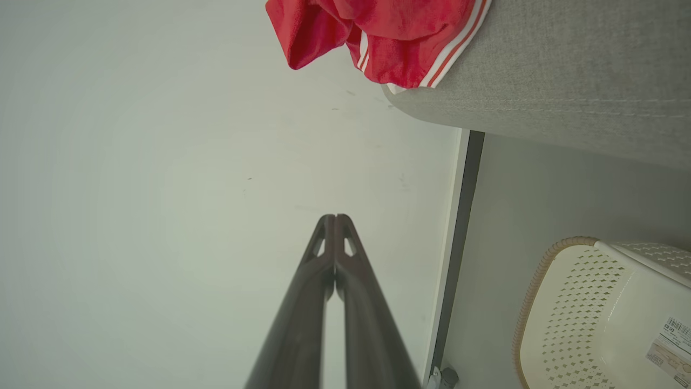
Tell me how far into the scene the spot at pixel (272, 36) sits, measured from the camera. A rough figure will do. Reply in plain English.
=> 52 cm from the camera.
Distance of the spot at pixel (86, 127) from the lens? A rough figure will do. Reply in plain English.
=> Estimated at 53 cm.
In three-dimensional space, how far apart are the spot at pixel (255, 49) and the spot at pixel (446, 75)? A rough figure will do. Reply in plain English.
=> Estimated: 45 cm.
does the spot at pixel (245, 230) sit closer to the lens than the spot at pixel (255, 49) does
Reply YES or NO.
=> NO
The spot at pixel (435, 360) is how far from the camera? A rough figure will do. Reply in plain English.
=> It's about 99 cm away.
